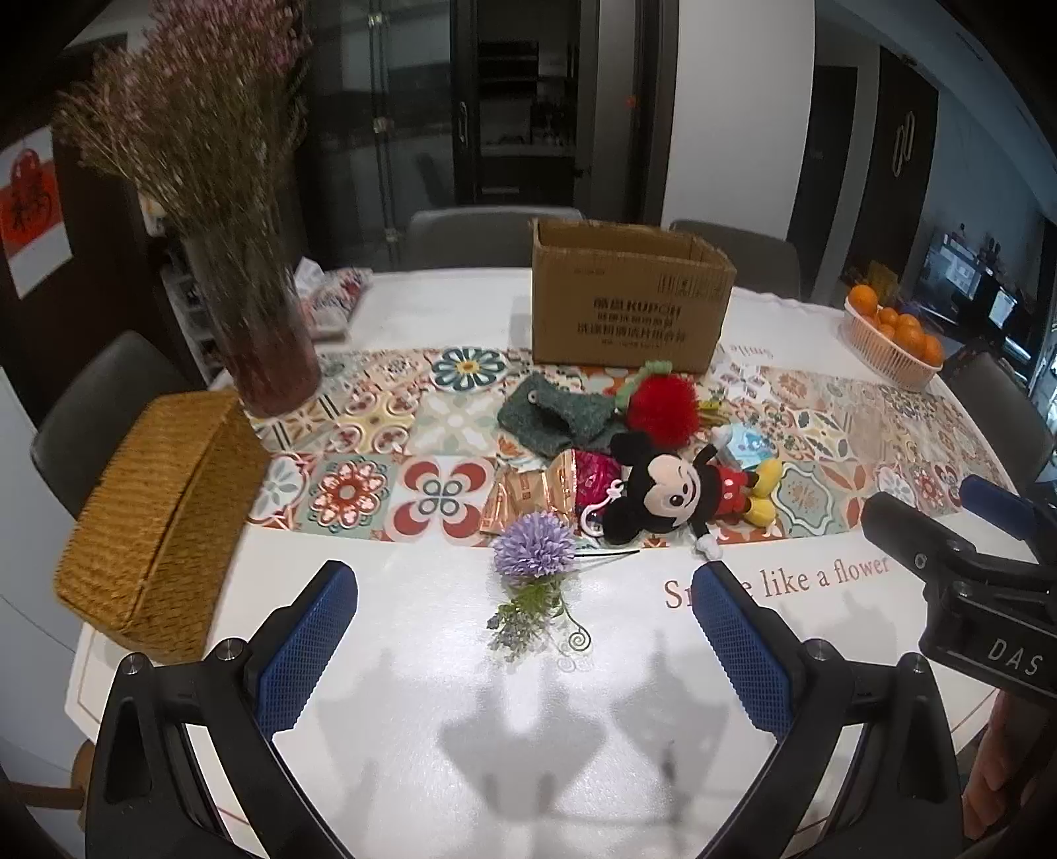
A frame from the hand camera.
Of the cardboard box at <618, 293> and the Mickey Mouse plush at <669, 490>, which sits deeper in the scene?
the cardboard box
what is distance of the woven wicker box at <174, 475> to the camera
~24.9 centimetres
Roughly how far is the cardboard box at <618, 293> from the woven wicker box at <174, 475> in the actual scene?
~48.0 centimetres
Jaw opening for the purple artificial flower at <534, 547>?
~5.5 centimetres
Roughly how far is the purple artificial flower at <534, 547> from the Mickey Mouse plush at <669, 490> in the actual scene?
~11.9 centimetres
